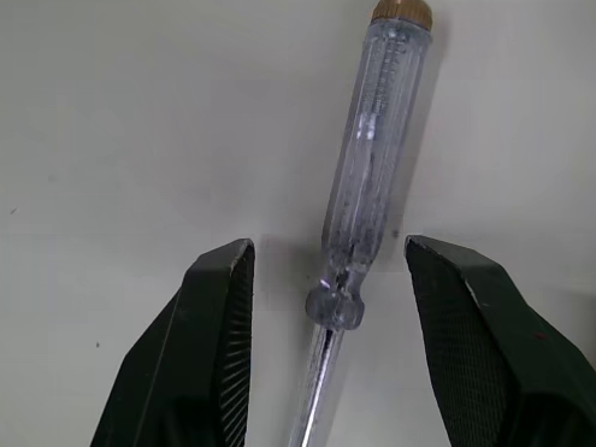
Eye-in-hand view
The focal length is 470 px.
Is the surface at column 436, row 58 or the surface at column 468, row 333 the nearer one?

surface at column 468, row 333

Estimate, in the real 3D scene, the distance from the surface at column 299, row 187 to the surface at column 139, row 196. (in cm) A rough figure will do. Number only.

4

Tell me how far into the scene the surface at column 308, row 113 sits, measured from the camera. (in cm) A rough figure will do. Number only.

11

